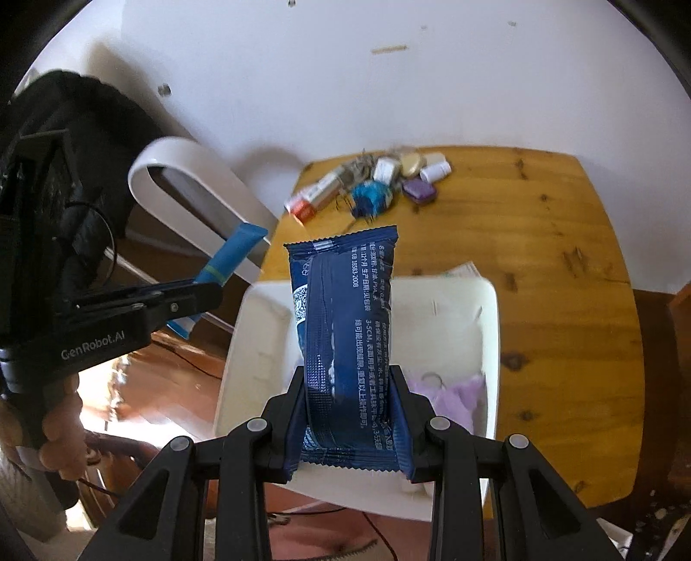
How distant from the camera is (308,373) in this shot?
0.330 ft

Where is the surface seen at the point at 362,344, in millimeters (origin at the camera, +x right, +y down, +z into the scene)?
(6, 19, 100)

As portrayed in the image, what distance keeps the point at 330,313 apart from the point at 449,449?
0.067m

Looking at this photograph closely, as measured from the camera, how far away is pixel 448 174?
15.91 inches

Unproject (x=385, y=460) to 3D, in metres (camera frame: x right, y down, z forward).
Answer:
(0.016, 0.069, 0.095)

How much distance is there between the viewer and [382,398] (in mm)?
96

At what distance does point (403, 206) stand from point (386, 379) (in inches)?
13.86

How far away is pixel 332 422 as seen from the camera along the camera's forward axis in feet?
0.317

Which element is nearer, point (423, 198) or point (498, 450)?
point (498, 450)

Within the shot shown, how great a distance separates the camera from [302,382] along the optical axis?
10.1 centimetres

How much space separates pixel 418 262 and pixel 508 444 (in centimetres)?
32.8

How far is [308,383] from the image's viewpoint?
0.100 m

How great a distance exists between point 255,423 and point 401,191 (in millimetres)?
410

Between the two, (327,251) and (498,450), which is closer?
(498,450)

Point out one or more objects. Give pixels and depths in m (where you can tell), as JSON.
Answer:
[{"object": "tube", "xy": [231, 257]}, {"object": "tray", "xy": [259, 328]}, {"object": "dark blue foil packet", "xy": [346, 328], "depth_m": 0.103}]

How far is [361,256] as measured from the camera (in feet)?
0.372

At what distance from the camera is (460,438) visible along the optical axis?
0.066 m

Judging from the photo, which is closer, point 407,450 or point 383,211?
point 407,450
